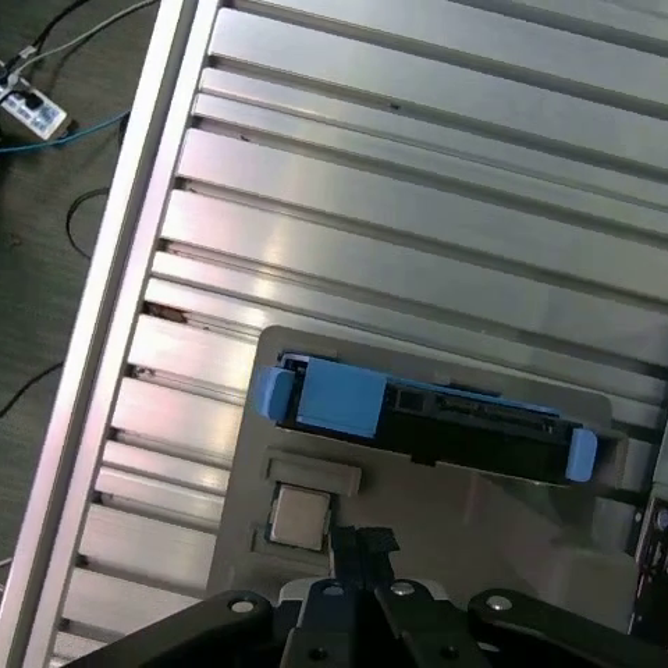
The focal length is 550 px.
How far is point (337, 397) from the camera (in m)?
0.179
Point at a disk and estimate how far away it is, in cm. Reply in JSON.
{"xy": [437, 415], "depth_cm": 18.4}
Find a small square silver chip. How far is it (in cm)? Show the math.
Pixel: (299, 517)
Endpoints: (294, 545), (306, 489)
Apparent size = sqrt((306 - 294)^2 + (545 - 489)^2) = 57 px
Physical size ≈ 3.2 cm
Depth = focal length * physical size / apparent size = 550 * 3.2 / 57 = 30.9 cm
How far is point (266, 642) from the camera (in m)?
0.106
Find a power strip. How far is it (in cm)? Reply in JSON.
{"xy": [13, 84], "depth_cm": 116.4}
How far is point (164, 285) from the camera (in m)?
0.342
